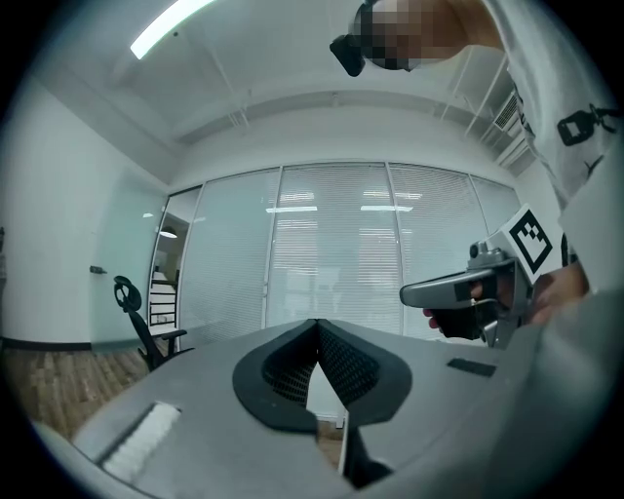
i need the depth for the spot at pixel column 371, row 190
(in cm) About 125.5 centimetres.
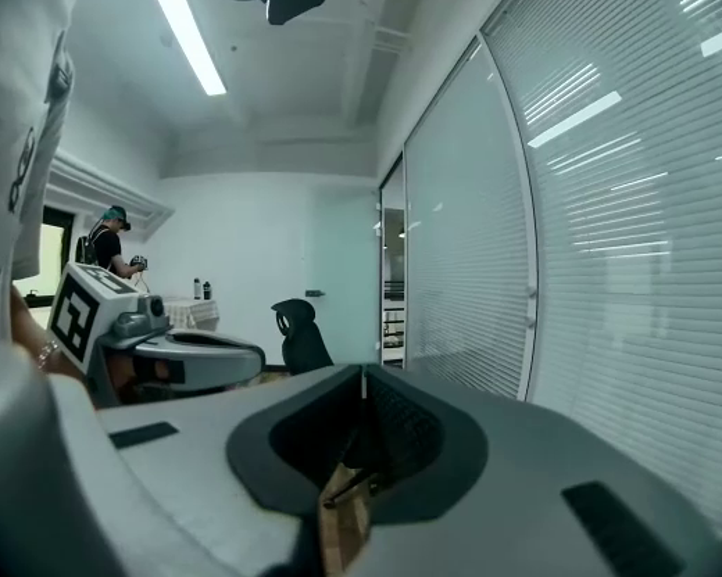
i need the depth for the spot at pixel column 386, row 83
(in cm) About 181.3 centimetres.
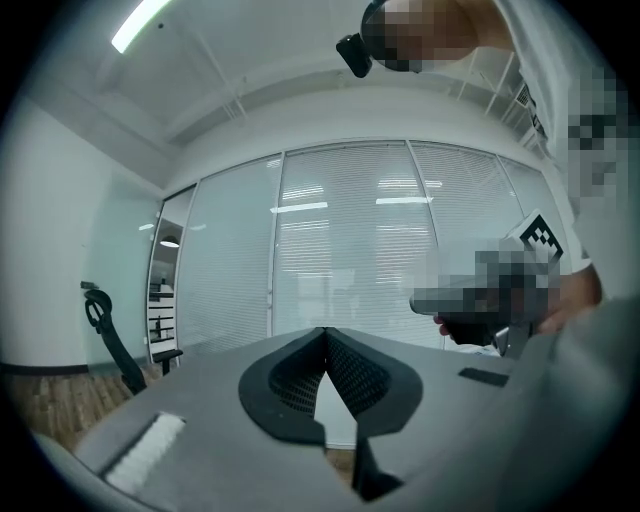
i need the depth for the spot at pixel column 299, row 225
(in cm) About 102.6 centimetres.
